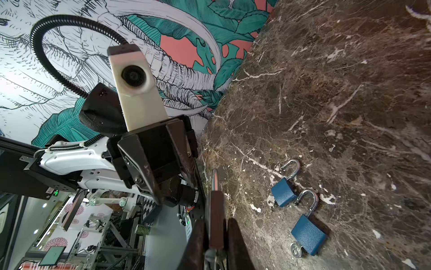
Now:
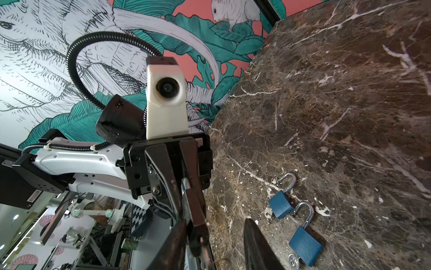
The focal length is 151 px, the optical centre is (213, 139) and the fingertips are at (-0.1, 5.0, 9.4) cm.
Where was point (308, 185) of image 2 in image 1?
[313, 171]
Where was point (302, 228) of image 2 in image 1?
[306, 216]
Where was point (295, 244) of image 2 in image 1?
[298, 233]
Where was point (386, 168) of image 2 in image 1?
[402, 151]
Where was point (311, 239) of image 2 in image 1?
[314, 228]
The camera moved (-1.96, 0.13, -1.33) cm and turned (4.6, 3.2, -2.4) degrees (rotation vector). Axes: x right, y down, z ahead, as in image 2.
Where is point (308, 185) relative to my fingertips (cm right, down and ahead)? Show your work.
In image 1: (313, 171)
Lens distortion: small
With the camera's turn undone = (313, 171) rotated by (-4.6, -3.2, 2.4) degrees = (302, 187)
Shift in x = 302 - 308 = -6 px, too small to triangulate
Estimated depth: about 27.1 cm
Right of the camera: about 17.0 cm
Down from the camera: about 7.6 cm
From the fingertips = (right, down, depth) - fingertips = (17.0, 7.6, 27.1) - (-0.1, 5.0, 9.4) = (17.1, 2.6, 17.7) cm
Would closing now pinch that exact spot? no
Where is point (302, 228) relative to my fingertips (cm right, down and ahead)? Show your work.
In image 1: (306, 216)
Lens distortion: small
With the camera's turn undone = (306, 216) rotated by (-4.6, -3.2, 2.4) degrees = (295, 233)
Shift in x = 295 - 302 = -7 px, too small to triangulate
Estimated depth: about 24.2 cm
Right of the camera: about 14.3 cm
Down from the camera: about 13.2 cm
From the fingertips = (right, down, depth) - fingertips = (14.3, 13.2, 24.2) - (-0.1, 5.0, 9.4) = (14.4, 8.2, 14.8) cm
Would closing now pinch that exact spot? no
